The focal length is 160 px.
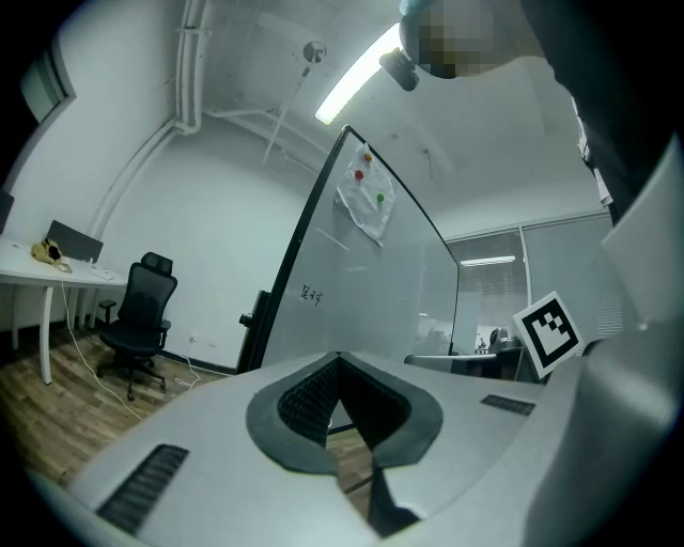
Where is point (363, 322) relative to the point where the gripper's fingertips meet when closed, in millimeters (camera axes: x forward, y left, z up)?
(302, -54, -72)

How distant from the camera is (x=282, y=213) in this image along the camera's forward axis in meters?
2.215

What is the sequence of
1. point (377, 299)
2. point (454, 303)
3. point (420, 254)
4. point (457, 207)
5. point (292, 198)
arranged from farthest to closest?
point (292, 198) > point (457, 207) > point (454, 303) > point (420, 254) > point (377, 299)

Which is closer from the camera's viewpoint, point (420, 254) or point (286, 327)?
point (286, 327)

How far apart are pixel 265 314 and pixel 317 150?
2813 millimetres

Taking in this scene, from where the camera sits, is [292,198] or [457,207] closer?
[457,207]

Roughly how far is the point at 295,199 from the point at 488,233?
2679mm

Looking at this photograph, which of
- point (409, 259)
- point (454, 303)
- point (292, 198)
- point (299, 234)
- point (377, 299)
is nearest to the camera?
point (299, 234)

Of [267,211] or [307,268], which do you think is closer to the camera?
[307,268]

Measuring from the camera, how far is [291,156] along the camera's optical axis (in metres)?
2.201

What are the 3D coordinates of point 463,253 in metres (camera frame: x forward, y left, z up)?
(1.684, -1.501, 0.256)

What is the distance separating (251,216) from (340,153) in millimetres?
2011

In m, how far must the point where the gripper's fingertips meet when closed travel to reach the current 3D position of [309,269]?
0.234

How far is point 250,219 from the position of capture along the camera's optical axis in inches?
76.39

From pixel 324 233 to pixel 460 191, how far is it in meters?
2.626

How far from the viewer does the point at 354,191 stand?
0.415 meters

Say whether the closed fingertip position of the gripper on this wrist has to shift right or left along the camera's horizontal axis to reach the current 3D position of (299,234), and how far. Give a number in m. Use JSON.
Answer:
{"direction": "left", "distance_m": 0.089}

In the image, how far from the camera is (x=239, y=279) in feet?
6.048

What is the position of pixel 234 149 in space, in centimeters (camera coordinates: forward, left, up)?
(176.0, 154.8, 184.8)

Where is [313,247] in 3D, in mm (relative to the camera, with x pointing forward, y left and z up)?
(332, 55, 57)

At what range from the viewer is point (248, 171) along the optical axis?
190.8 centimetres

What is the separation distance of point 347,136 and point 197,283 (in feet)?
6.901

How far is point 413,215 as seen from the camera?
626 mm

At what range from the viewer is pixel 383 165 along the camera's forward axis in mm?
519

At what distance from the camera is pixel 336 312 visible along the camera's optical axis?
359 millimetres

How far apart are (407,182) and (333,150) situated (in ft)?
9.301

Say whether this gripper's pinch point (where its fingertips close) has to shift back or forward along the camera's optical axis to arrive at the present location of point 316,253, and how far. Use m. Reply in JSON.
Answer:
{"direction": "forward", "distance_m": 0.226}
